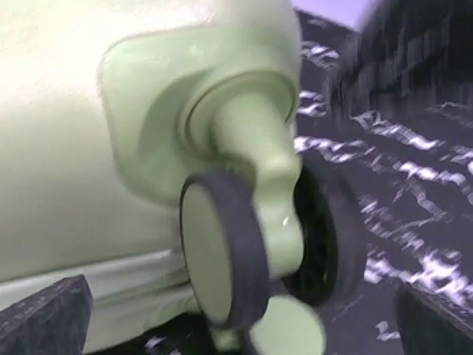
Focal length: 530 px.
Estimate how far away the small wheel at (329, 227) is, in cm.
19.0
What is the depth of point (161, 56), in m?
0.165
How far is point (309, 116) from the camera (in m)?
0.463
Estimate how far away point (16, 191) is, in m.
0.172
